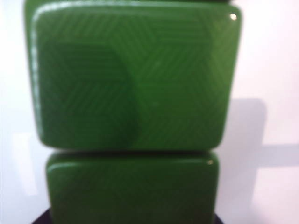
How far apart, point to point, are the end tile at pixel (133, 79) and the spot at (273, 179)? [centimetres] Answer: 10.1 cm
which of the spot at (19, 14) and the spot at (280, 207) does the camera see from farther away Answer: The spot at (280, 207)
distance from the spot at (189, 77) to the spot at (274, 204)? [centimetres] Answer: 10.6 cm
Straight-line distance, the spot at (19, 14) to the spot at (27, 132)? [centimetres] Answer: 4.9 cm
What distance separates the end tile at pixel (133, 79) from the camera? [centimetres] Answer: 4.5 cm
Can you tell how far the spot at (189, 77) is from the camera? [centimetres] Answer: 4.6 cm
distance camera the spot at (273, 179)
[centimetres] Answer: 11.0 cm
